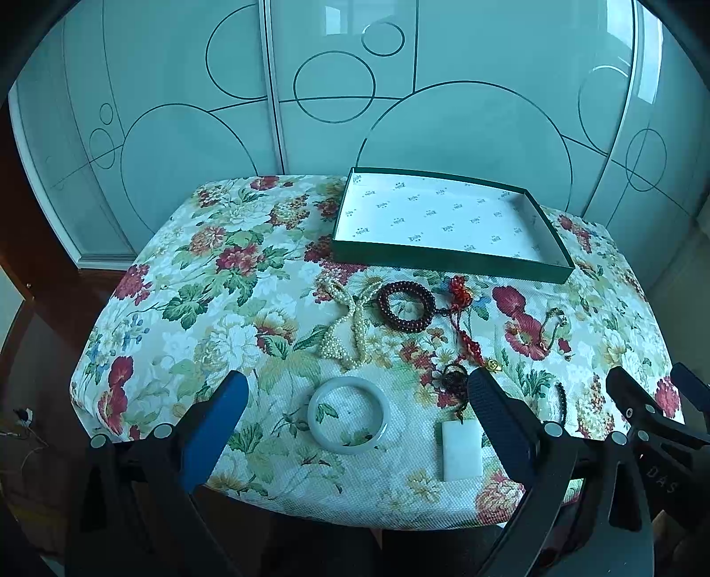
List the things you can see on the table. There is an open green-edged box, a pale beaded strand, a coil of dark red beads, a red tasselled cord, a pale bangle, a flat pale pendant on a dark cord, and a few other small strands.
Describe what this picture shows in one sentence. Dark gripper jaws reach over a table with a floral cloth, where several pieces of jewelry and an open shallow box are laid out in front of pale panels with circle designs.
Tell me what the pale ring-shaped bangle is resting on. The floral tablecloth
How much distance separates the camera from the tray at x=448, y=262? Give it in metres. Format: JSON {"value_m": 0.308}
